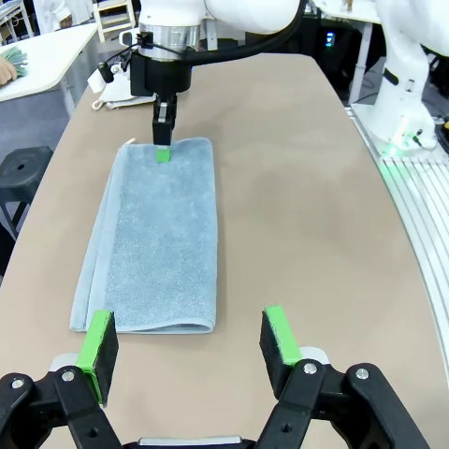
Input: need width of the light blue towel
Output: 18.0 cm
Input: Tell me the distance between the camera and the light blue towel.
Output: 43.6 cm
